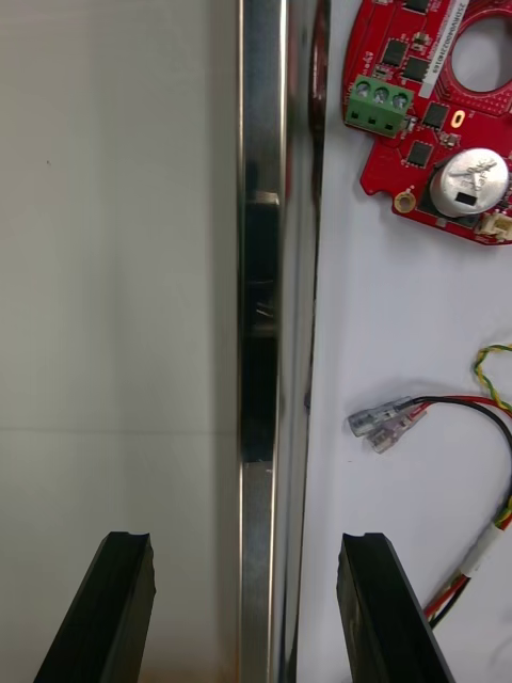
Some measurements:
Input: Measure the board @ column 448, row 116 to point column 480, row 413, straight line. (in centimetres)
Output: Best guess: 9.8 centimetres.
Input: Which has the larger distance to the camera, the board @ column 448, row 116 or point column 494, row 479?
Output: It's point column 494, row 479.
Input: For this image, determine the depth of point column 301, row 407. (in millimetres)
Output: Its depth is about 149 millimetres.
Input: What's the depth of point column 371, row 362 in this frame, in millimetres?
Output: Roughly 144 millimetres.
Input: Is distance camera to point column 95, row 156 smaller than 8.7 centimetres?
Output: No.
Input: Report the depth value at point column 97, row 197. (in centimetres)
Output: Approximately 13.5 centimetres.
